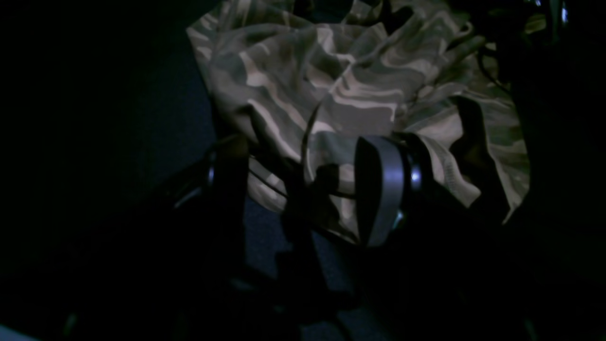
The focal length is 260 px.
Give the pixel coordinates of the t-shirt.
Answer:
(355, 85)

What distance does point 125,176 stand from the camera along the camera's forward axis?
0.219 meters
